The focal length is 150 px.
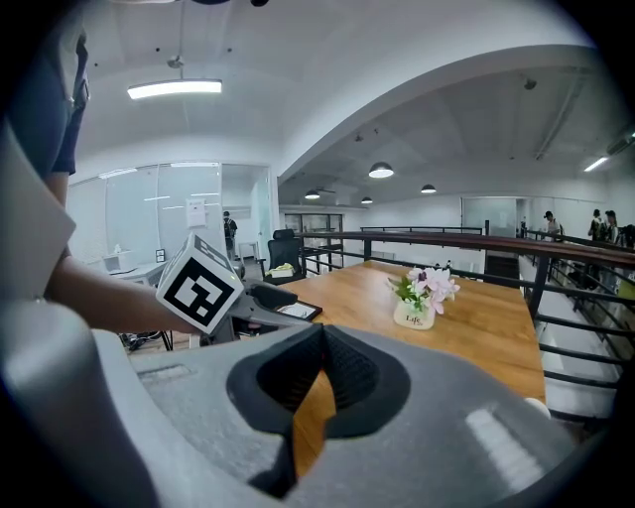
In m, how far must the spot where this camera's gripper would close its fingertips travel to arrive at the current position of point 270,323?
0.081

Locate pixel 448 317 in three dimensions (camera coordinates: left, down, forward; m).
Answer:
(-0.421, 0.221, 0.380)

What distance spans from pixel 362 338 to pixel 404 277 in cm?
39.7

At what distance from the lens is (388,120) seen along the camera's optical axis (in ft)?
8.069

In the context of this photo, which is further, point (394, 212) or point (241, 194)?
point (394, 212)

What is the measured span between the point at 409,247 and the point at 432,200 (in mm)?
2063

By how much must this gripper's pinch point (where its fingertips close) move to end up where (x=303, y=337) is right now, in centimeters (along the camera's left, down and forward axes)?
(0.4, -0.1, -2.5)

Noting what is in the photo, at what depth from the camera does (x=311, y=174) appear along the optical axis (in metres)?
5.334

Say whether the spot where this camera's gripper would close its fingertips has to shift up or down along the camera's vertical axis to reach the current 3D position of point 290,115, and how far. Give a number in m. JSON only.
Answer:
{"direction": "up", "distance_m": 2.662}

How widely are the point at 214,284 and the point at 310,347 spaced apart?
10.2cm

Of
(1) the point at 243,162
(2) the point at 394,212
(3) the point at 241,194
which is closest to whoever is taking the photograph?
(1) the point at 243,162

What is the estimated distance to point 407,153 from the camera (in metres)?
3.756

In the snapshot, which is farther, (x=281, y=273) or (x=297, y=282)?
(x=281, y=273)

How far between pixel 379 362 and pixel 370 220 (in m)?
7.428

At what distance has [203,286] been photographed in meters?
0.115

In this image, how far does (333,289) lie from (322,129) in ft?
6.194

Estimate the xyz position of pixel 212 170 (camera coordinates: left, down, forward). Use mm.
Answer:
(1926, -1444, 2144)

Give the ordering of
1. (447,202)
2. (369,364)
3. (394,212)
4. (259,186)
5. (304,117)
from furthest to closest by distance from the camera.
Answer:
(394,212) > (447,202) > (259,186) > (304,117) > (369,364)

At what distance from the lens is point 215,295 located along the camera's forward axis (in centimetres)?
12.1

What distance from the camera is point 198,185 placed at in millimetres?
2053

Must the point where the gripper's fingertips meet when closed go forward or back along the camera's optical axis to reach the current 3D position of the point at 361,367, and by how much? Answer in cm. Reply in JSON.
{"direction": "back", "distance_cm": 4.1}

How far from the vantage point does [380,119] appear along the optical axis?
8.067ft

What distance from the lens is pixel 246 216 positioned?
4117 millimetres

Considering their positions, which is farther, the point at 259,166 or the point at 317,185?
the point at 317,185

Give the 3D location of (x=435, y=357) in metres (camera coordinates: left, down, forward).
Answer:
(-0.055, 0.052, 0.053)

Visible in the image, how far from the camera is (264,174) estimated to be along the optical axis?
9.292 feet

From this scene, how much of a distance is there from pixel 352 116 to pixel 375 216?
6.028m
